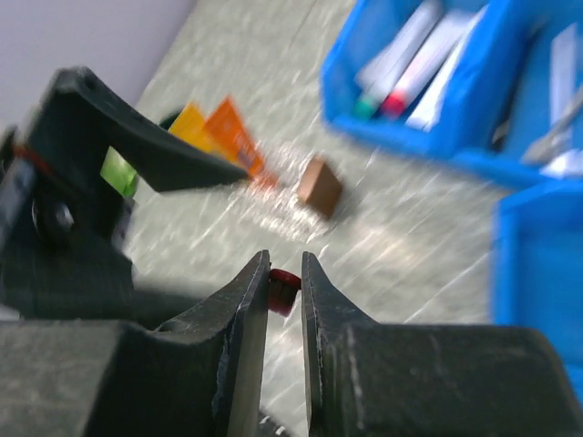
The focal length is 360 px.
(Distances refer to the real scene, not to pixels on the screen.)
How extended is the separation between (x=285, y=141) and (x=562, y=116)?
344 millimetres

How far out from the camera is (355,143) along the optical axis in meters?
0.490

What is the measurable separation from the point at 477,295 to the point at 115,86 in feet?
2.402

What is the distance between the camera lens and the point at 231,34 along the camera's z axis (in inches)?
26.16

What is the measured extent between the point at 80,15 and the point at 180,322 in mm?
750

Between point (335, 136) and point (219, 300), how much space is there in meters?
0.446

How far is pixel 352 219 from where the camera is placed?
0.463 meters

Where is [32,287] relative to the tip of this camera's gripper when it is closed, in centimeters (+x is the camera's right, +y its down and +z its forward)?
(-11.0, 1.2, 0.4)

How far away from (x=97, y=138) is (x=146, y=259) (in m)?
0.398

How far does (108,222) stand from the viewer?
23.9 cm

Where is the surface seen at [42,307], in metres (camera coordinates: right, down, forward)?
(-0.112, 0.040, 0.155)

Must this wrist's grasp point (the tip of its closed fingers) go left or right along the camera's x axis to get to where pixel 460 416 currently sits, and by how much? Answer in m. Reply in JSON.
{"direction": "right", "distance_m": 0.019}

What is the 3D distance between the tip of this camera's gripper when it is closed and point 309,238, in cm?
33.0

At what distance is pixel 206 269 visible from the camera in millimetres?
530

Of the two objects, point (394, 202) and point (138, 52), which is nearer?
point (394, 202)

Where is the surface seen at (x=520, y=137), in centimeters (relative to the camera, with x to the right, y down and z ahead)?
(25.3, -9.1, 40.4)

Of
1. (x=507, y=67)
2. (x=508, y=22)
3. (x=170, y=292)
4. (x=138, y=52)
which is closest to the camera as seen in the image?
(x=170, y=292)

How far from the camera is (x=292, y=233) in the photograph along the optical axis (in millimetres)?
490

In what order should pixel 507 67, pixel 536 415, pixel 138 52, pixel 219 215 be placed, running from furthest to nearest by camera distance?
1. pixel 138 52
2. pixel 219 215
3. pixel 507 67
4. pixel 536 415

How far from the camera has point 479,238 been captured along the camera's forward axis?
1.303 feet

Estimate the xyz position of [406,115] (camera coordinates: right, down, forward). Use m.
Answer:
(0.143, -0.134, 0.471)

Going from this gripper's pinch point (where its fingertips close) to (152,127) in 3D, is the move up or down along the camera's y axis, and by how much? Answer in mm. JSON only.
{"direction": "up", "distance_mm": 77}

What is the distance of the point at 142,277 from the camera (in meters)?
0.574

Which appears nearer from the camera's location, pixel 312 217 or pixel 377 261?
pixel 377 261

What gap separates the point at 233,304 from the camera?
8.9 centimetres

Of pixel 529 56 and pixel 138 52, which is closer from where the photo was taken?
pixel 529 56

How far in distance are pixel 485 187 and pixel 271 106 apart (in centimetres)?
33.8
